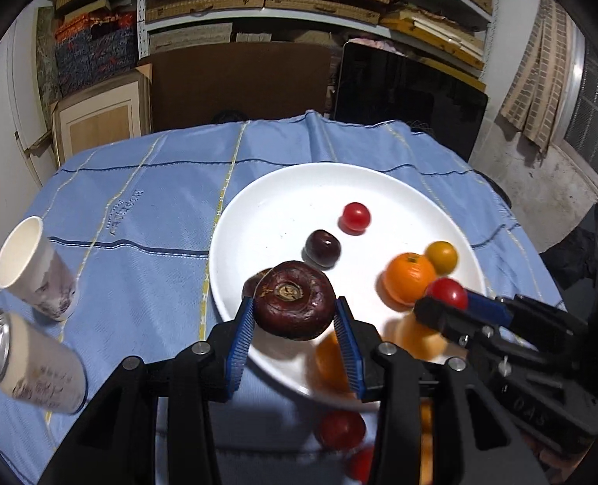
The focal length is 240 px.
Is the spot at (221,280) farther from the camera than the spot at (448,254), or is it the other way around?
1: the spot at (221,280) 2: the spot at (448,254)

2: the spot at (448,254)

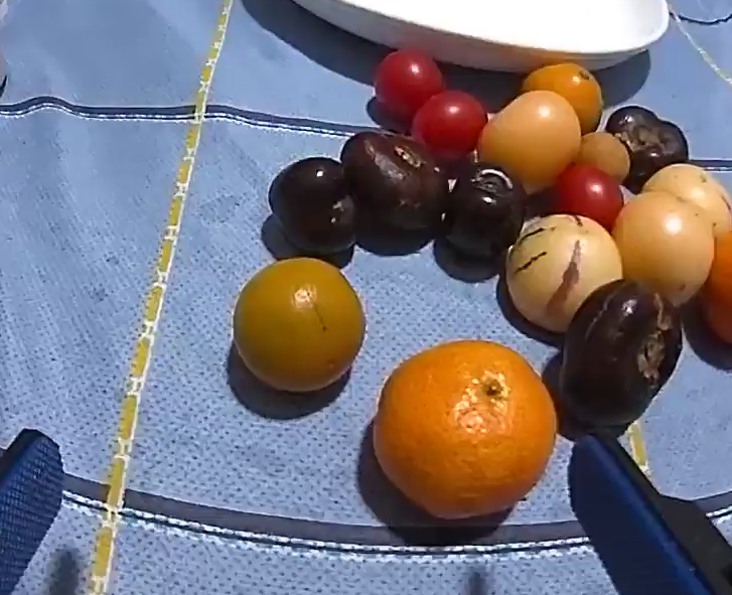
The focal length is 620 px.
Is the spot at (296,9) farther from the camera than the spot at (43,554), or is it the other way around?
1: the spot at (43,554) 2: the spot at (296,9)

2: the spot at (296,9)

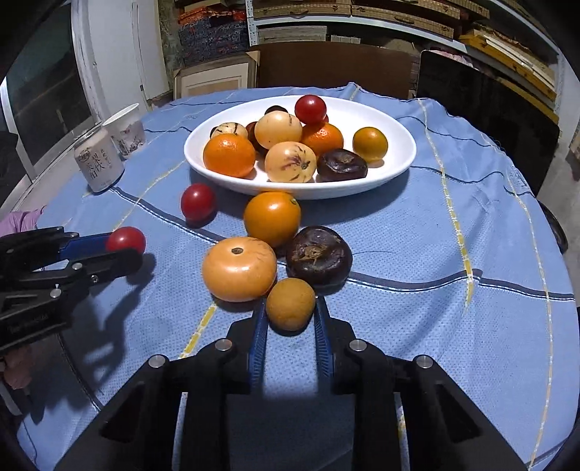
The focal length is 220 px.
Is the spot at (423,96) farther from the camera than the spot at (181,388), or is it the other way around?
1: the spot at (181,388) 2: the spot at (423,96)

2: the spot at (423,96)

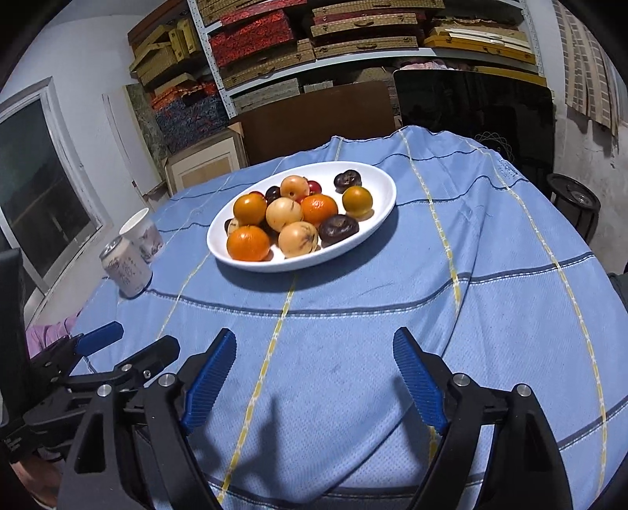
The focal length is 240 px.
Is the spot at (193,447) farther from the camera than the spot at (194,201), or is it the other way around?
1: the spot at (194,201) 2: the spot at (193,447)

1: the spot at (194,201)

